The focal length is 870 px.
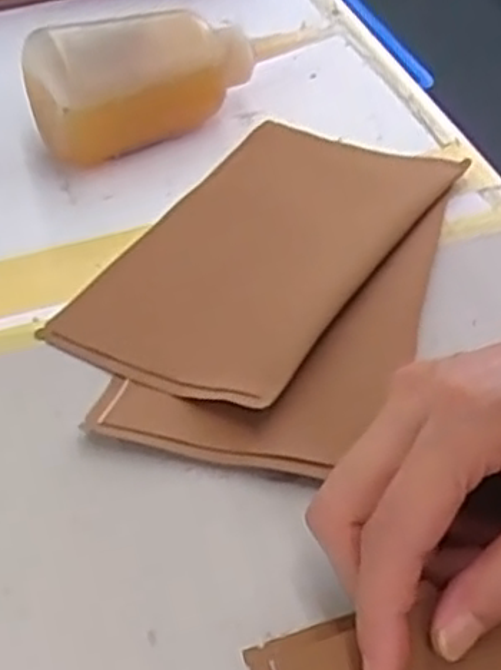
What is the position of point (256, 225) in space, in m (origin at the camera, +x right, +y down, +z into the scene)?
(0.003, -0.049, 0.400)

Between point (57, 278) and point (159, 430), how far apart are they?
0.113 meters

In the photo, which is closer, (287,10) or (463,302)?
(463,302)

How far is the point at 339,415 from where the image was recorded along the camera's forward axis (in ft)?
1.019

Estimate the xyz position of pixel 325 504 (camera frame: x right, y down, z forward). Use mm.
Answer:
(22, 51, 258)

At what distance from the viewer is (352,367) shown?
12.82 inches

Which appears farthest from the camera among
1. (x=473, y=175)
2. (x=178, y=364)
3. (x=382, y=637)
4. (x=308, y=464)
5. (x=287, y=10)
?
(x=287, y=10)

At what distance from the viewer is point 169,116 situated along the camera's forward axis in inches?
18.03

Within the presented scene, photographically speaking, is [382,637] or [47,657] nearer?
[382,637]

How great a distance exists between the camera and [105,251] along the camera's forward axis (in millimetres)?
405

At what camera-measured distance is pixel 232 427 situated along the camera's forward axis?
312 millimetres

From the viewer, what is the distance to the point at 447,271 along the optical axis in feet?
1.245

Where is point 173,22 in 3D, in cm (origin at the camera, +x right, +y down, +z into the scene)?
(-4.0, -16.0, 46.0)

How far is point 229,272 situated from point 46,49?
0.155 m

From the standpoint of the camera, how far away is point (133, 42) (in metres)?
0.451

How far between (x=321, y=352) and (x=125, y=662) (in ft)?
0.439

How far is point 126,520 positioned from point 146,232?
16.0 cm

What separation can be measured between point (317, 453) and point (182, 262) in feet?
0.397

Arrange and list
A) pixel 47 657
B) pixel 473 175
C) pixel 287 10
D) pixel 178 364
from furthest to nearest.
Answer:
pixel 287 10 > pixel 473 175 > pixel 178 364 > pixel 47 657

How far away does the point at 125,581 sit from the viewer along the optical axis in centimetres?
28.1

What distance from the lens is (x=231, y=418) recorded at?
31.4 cm

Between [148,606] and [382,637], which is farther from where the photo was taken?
[148,606]

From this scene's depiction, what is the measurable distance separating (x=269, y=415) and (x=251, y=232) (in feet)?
0.372
